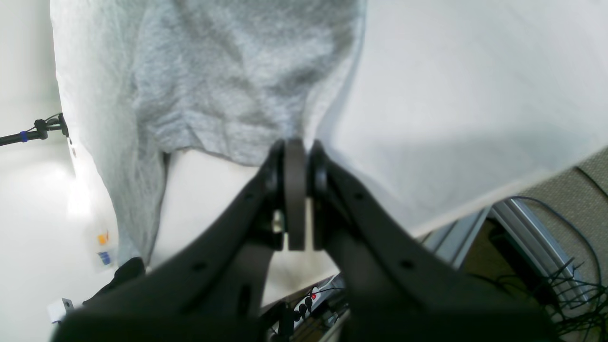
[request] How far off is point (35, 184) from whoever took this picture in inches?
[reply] Around 36 in.
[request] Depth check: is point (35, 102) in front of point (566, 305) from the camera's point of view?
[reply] no
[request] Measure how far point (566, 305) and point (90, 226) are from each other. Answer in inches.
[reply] They're about 60 in apart.
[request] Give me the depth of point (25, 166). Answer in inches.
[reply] Its depth is about 35 in.
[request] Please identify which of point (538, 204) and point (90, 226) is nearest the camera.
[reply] Point (538, 204), I think.
